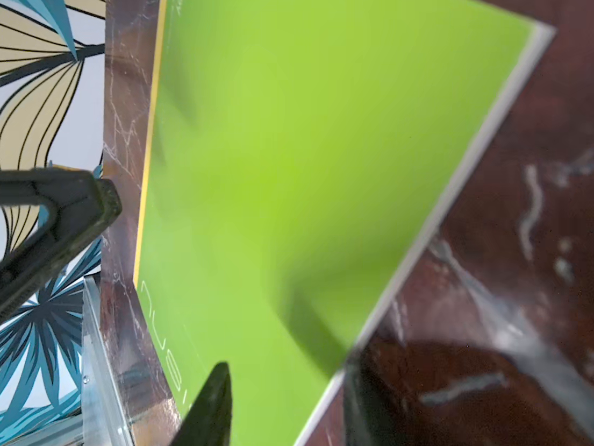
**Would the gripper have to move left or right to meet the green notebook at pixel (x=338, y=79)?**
right

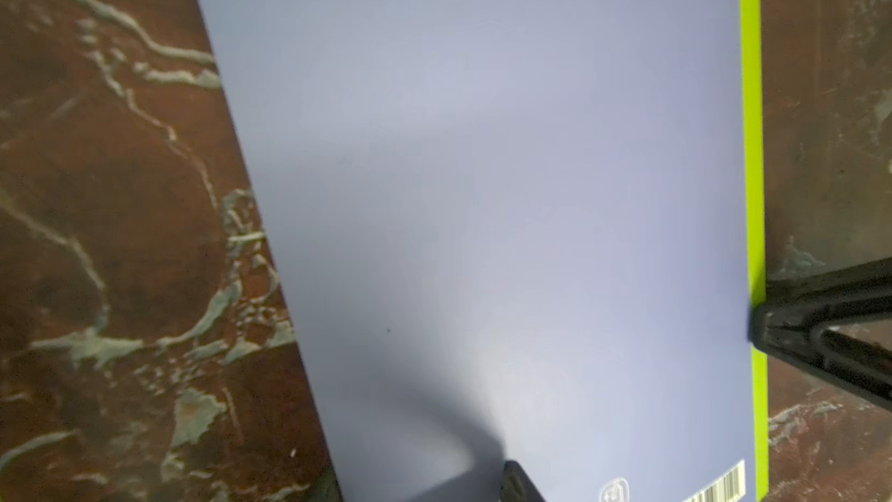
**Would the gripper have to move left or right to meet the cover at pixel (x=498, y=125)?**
right

